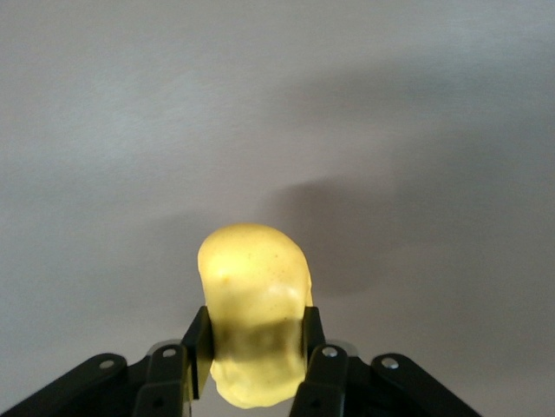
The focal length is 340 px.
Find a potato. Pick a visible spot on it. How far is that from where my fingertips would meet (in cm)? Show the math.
Where the fingertips would meet: at (259, 339), depth ≈ 16.4 cm
Potato: at (253, 304), depth ≈ 13.9 cm
Ahead = object depth − fingertip depth = 13.9 − 16.4 = -2.5 cm
Right of the fingertips ≈ -0.1 cm
Down from the fingertips ≈ -2.4 cm
Distance = √(ahead² + right² + down²) = √((-2.5)² + (-0.1)² + (-2.4)²) = 3.5 cm
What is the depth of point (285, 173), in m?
0.233
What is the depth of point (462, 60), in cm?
20.8
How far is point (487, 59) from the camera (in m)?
0.207
